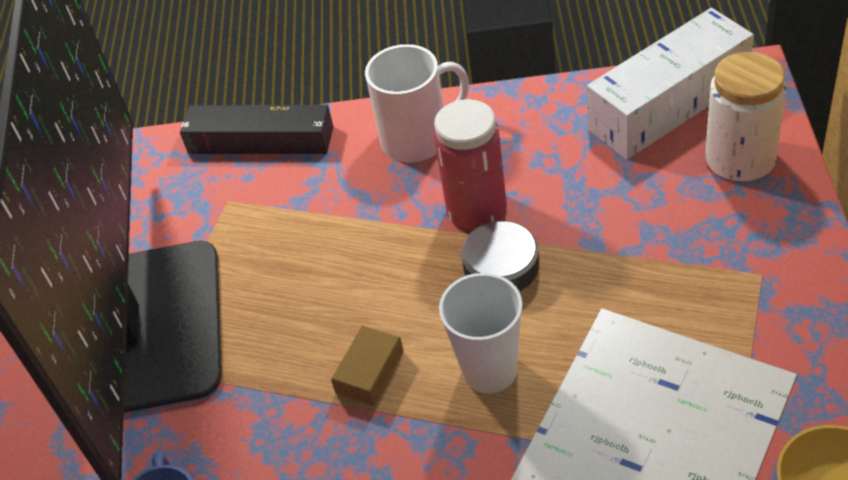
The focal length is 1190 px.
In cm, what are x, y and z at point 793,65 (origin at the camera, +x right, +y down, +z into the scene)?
(73.3, -34.6, 235.7)

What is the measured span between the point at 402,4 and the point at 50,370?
225.6 cm

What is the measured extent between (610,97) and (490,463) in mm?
461

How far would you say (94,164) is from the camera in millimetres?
1232

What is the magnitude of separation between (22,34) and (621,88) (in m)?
0.669

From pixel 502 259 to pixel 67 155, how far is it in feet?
1.523

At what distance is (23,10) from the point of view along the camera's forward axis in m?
1.091

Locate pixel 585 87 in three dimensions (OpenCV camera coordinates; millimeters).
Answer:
(204, -192, 1499)

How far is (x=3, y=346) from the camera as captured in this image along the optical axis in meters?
1.345

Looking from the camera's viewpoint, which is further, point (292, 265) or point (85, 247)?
point (292, 265)

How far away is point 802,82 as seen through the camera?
94.23 inches

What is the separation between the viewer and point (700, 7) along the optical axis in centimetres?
294.6

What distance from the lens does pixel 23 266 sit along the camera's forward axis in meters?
0.961

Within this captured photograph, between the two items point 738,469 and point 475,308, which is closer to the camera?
point 738,469

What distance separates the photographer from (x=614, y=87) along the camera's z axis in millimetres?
1386

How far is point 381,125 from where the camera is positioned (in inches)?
56.11

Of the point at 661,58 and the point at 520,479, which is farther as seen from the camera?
the point at 661,58
